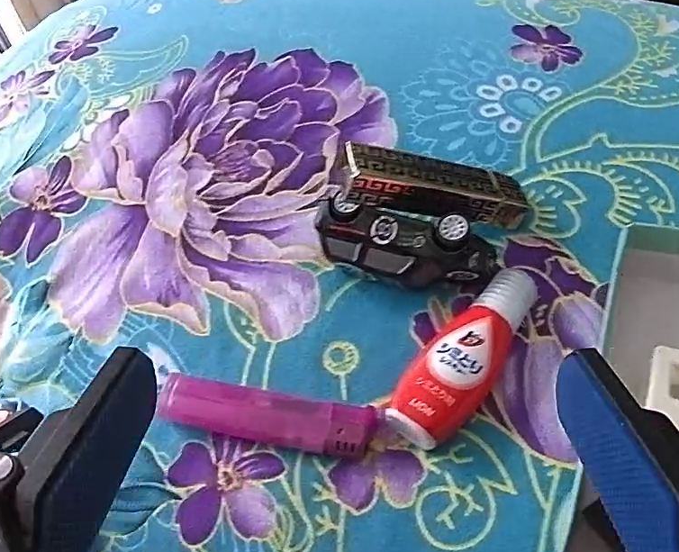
If I'm looking through this camera, how far away is the surface at <406, 313> (millimetres)?
217 mm

closer one? the surface at <52, 283> / the surface at <204, 16>
the surface at <52, 283>

The surface at <113, 333> vs the surface at <141, 42>: is the first one nearer the camera? Reply YES or NO.
YES

Find the depth of the surface at <180, 189>. I need it in millimetres.
277 mm

Kindly provide the distance between the surface at <178, 0> and the surface at <52, 283>. I need it in millimetres.
278 mm

What distance separates the surface at <406, 313> from the surface at <141, 42> (millimetres)?
310 mm

What distance separates the surface at <178, 0> from the camera (millimetres)?
407 mm

How much is the distance from the surface at <113, 333> to the surface at <180, 189> (millimetres)?
86 mm

